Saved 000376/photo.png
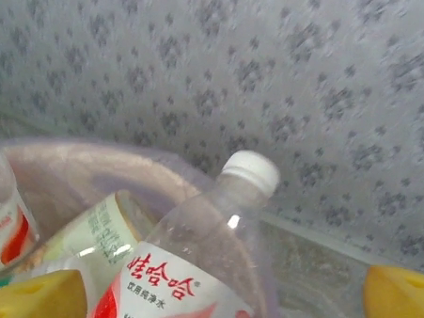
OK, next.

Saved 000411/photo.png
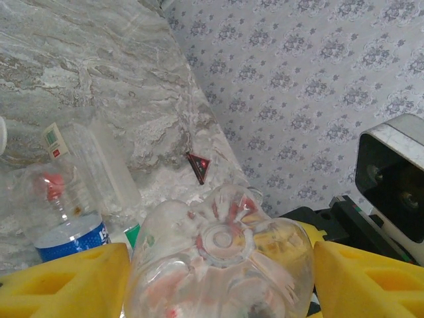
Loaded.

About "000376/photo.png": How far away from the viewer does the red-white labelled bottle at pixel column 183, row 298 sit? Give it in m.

0.15

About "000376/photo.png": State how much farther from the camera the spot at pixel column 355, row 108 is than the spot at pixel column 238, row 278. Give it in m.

0.26

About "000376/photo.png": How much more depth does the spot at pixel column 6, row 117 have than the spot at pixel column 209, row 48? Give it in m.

0.26

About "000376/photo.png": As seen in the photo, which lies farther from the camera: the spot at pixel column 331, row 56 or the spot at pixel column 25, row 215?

spot at pixel column 331, row 56

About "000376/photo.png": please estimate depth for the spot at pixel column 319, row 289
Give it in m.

0.52

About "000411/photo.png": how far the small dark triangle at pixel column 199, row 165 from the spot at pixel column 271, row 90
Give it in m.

0.29

